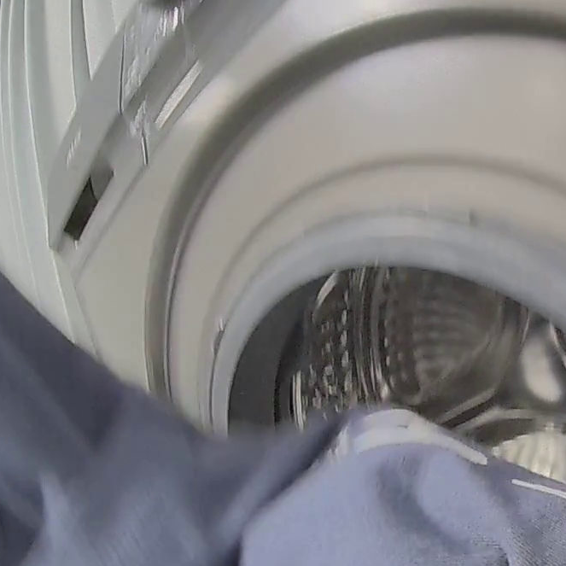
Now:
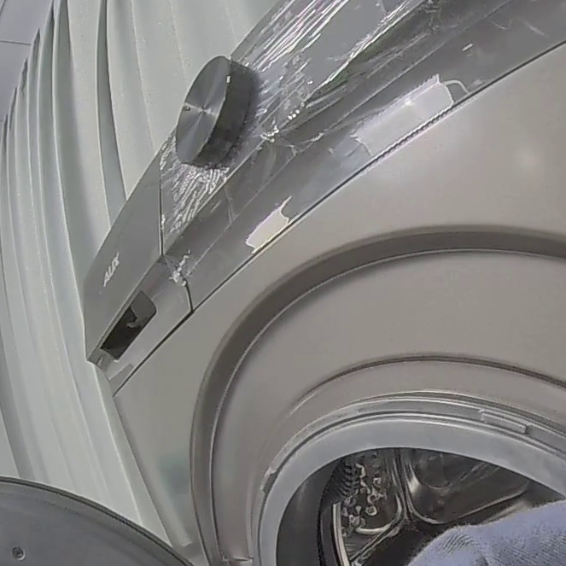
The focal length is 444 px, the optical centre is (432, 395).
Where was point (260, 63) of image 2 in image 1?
out of view
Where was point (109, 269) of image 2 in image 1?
[71, 147]
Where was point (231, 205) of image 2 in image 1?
[189, 41]
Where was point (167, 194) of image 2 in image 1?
[128, 49]
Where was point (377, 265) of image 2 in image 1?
[328, 71]
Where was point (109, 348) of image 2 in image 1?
[70, 231]
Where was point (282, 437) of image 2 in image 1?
[234, 281]
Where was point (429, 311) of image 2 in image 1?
[379, 109]
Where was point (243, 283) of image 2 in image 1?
[198, 118]
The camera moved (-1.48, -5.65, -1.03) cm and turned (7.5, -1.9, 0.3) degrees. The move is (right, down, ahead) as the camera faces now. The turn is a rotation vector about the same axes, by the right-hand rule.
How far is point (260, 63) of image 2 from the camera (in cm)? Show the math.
In image 1: out of view, so can't triangulate
Estimated depth ≈ 18.0 cm
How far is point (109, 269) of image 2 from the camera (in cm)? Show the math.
In image 1: (71, 147)
Lens distortion: too large to triangulate
Estimated depth ≈ 30.4 cm
